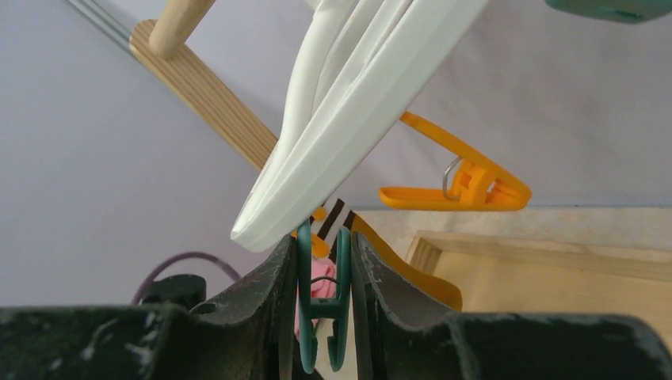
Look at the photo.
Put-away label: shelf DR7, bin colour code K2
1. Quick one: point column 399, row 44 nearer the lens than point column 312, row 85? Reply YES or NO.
YES
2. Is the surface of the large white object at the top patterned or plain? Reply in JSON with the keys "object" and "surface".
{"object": "large white object", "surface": "plain"}
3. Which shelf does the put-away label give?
Shelf DR7
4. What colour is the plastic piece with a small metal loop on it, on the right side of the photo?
The plastic piece with the metal loop is orange.
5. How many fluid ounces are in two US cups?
16 fluid ounces
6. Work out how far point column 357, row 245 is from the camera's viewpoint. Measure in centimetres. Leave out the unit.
12.6
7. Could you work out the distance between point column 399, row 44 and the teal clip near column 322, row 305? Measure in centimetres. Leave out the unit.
9.5
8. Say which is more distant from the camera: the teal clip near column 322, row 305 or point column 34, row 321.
teal clip near column 322, row 305
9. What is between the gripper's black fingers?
A teal clip-like piece
